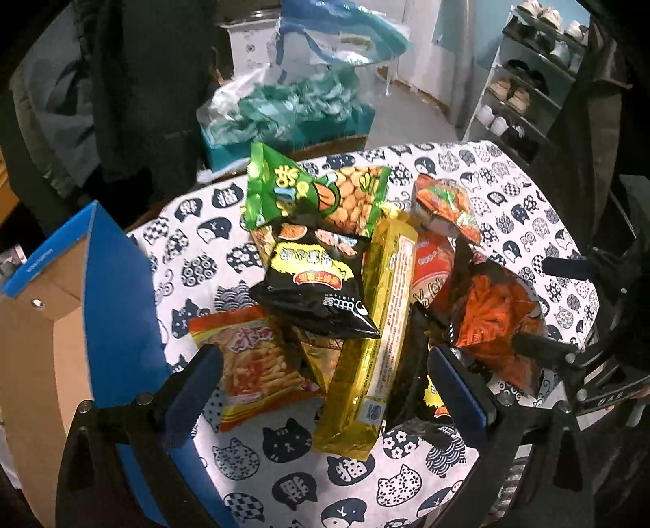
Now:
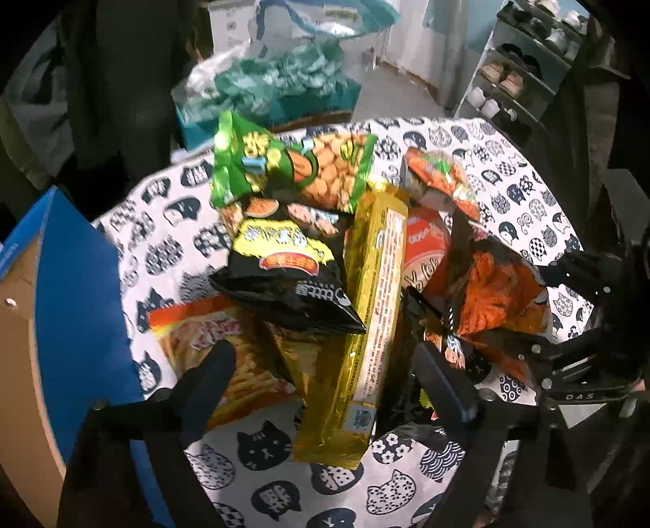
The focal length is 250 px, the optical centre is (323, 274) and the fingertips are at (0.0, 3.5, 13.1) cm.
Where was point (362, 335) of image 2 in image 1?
[376, 341]
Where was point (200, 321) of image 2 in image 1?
[237, 328]
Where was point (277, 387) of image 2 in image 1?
[304, 385]
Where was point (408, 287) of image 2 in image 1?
[415, 303]
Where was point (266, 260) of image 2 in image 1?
[298, 277]
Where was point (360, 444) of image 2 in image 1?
[371, 435]
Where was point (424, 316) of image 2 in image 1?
[429, 328]
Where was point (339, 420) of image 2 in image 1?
[354, 413]
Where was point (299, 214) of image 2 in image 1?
[324, 238]
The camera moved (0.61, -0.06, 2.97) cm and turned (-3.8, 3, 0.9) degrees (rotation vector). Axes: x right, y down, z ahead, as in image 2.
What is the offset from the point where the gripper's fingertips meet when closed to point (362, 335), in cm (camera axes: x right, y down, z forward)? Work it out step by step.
Match in image 1: (376, 341)
Lens distortion: too large to triangulate
Estimated depth ≈ 13.9 cm
Right of the camera ≈ 2.3 cm
Down from the camera ≈ 3.5 cm
Offset = (right, down, depth) − fingertips = (2.3, 3.5, 13.9) − (0.0, 3.5, 13.1) = (2.3, 0.0, 0.8) cm
Would the fingertips close on that exact spot? maybe
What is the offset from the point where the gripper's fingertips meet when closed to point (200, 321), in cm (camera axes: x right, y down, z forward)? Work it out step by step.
Match in image 1: (237, 328)
Lens distortion: too large to triangulate
Estimated depth ≈ 14.3 cm
Right of the camera ≈ -7.8 cm
Down from the camera ≈ 3.0 cm
Offset = (right, down, depth) − fingertips = (-7.8, 3.0, 14.3) − (0.0, 3.5, 13.1) = (-7.8, -0.5, 1.2) cm
Would the fingertips close on that exact spot? no
